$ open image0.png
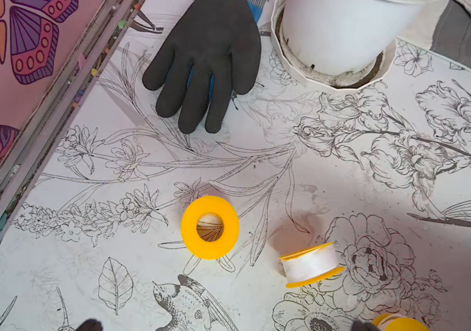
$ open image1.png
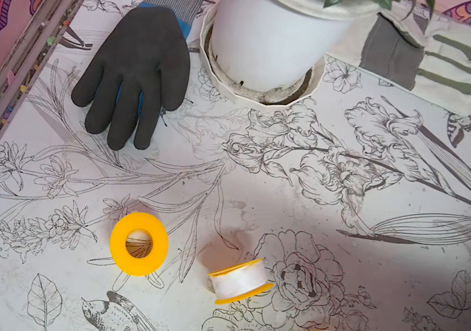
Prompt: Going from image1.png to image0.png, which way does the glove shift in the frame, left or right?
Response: Right.

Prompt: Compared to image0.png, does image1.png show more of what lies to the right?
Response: Yes.

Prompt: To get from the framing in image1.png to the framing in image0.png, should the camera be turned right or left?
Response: Left.

